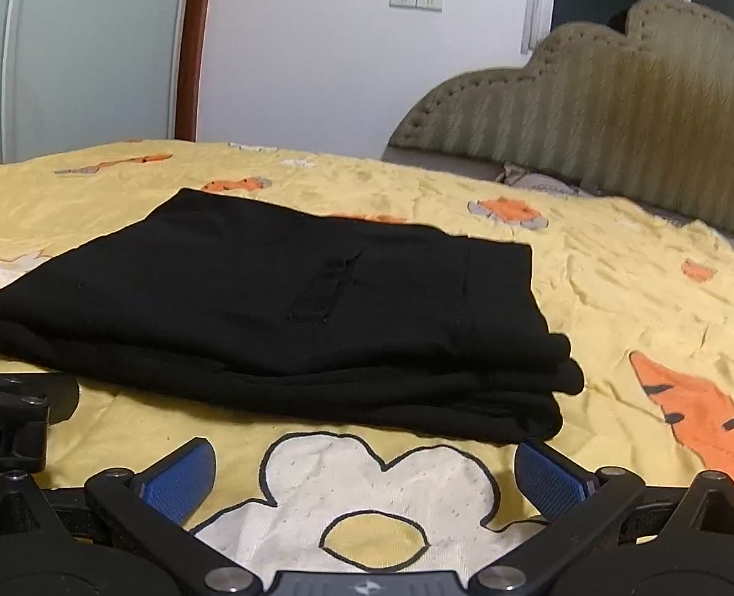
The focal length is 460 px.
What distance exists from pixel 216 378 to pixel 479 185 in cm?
69.2

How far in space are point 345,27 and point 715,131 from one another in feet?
4.29

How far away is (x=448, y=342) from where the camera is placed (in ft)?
0.57

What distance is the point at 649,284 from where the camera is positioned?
1.260 feet

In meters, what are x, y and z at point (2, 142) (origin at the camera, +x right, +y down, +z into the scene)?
(-0.816, -0.371, 0.763)

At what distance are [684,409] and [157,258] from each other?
0.973 feet

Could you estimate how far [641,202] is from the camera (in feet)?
4.44

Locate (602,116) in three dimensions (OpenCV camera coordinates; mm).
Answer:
(750, -598, 1279)

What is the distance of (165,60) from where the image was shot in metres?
1.36

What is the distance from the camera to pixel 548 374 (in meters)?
0.17

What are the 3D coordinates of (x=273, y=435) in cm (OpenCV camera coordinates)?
(-3.3, 4.9, 15.9)

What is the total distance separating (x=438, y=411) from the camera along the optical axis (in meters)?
0.17

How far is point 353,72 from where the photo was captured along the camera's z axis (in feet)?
4.71

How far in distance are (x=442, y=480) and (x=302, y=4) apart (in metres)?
1.65

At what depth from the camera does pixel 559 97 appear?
129.2 cm

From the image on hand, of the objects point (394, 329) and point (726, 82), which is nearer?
point (394, 329)

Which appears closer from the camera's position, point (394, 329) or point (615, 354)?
point (394, 329)

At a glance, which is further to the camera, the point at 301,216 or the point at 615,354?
the point at 301,216

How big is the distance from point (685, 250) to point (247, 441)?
69.5 centimetres

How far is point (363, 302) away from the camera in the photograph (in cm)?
21.0

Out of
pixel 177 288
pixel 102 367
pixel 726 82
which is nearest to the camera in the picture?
pixel 102 367

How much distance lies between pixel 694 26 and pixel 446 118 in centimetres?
98.0

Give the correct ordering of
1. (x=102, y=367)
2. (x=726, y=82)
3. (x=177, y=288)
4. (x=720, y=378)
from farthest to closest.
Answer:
(x=726, y=82) > (x=720, y=378) > (x=177, y=288) > (x=102, y=367)
